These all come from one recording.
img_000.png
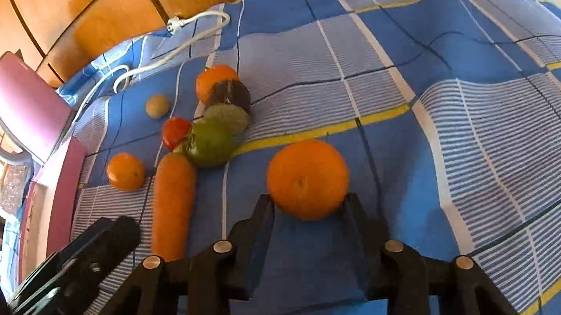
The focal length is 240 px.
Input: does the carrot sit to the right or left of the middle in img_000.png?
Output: left
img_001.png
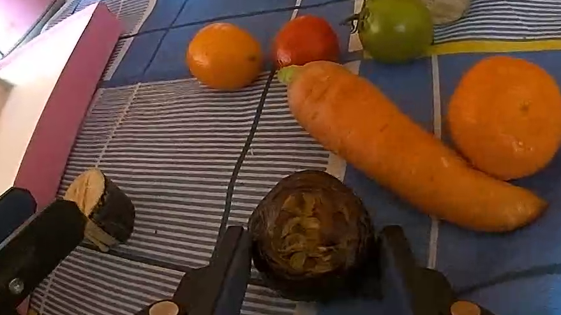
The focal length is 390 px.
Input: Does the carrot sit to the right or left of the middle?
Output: right
